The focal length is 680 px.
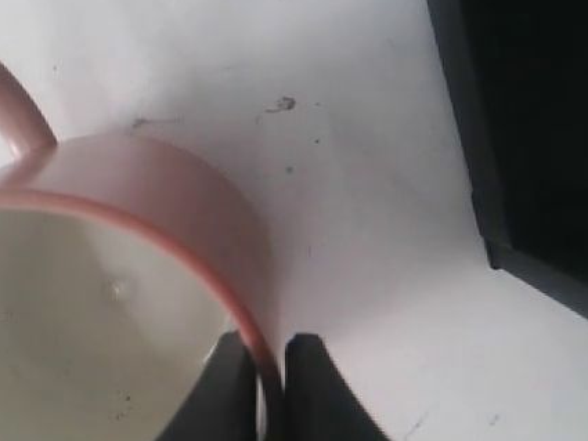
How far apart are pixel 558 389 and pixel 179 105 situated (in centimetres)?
14.2

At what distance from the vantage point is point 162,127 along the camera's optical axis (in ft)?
0.633

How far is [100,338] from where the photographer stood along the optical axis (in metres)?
0.177

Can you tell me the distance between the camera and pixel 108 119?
0.192 meters

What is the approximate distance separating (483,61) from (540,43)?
0.017 m

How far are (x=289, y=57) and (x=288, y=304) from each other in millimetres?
72

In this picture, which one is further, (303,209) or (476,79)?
(303,209)

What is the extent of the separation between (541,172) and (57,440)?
0.452ft

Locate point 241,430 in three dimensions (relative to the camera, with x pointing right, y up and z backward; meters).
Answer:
(-0.007, -0.027, -0.088)

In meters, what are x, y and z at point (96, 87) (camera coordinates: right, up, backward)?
(-0.056, 0.038, -0.190)

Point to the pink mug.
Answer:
(118, 187)

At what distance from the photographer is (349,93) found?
0.197 m

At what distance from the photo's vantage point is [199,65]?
19.2 centimetres

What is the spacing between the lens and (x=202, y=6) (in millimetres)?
191

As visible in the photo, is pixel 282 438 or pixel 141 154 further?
pixel 141 154

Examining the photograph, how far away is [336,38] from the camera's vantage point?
19.5 centimetres

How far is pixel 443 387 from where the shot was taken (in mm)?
211

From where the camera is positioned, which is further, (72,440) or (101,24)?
(101,24)
